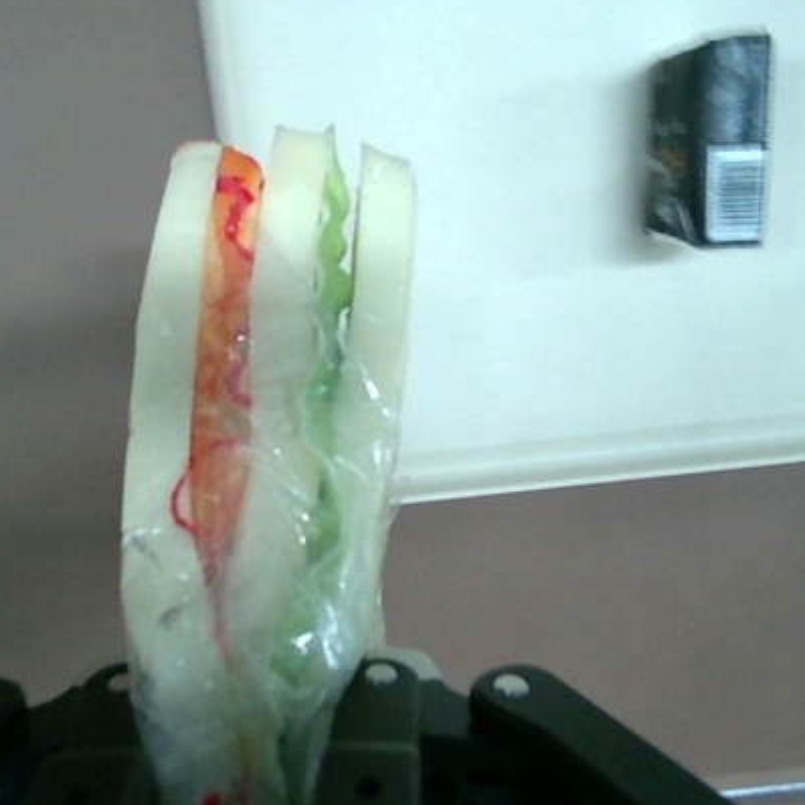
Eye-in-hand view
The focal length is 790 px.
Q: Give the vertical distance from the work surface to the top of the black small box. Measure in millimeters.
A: 66 mm.
